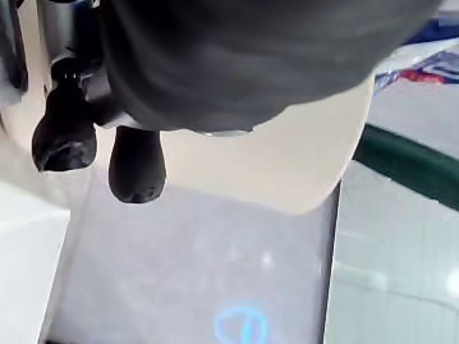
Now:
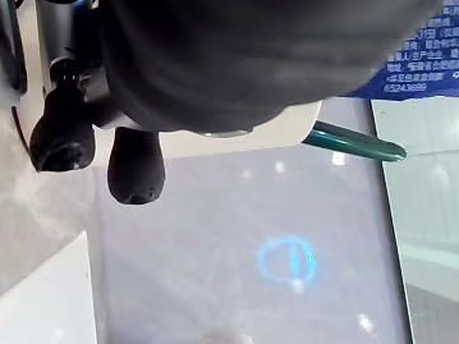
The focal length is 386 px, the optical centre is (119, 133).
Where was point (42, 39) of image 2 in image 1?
on the gripper
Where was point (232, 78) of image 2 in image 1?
on the gripper
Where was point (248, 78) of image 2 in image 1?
on the gripper
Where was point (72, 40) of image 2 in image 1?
on the gripper
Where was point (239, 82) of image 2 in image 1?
on the gripper
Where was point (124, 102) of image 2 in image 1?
on the gripper
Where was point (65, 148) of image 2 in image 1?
on the gripper
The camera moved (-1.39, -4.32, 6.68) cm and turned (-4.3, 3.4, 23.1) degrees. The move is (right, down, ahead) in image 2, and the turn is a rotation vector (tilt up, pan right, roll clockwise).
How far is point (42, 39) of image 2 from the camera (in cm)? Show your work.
In image 1: it moves with the camera, so can't triangulate
Depth ~ 12.0 cm
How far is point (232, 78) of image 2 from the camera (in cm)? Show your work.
In image 1: it moves with the camera, so can't triangulate
Depth ~ 6.4 cm
